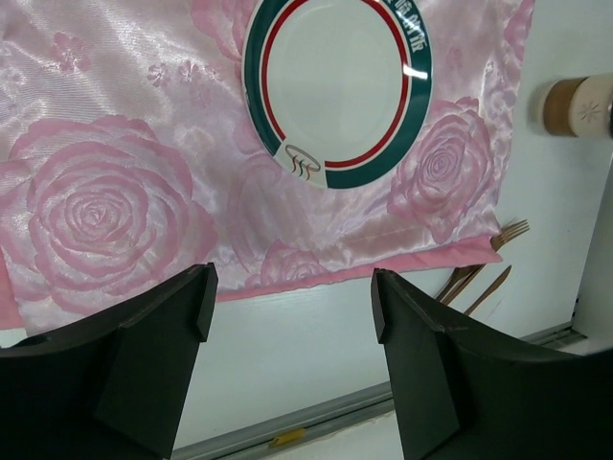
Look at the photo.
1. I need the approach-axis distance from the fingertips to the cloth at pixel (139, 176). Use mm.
138 millimeters
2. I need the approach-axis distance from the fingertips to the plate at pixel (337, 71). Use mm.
254 millimeters
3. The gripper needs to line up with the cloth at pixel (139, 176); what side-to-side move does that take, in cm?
left 12.6 centimeters
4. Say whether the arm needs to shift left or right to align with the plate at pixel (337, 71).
right
